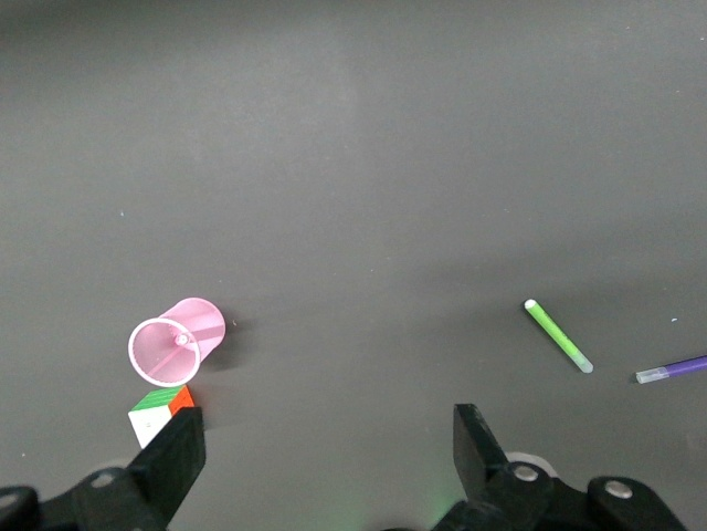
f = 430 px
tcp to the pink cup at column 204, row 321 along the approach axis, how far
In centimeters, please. 40 centimeters.
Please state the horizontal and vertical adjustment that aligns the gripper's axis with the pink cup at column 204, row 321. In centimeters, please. Left: 19 centimeters and down: 4 centimeters.
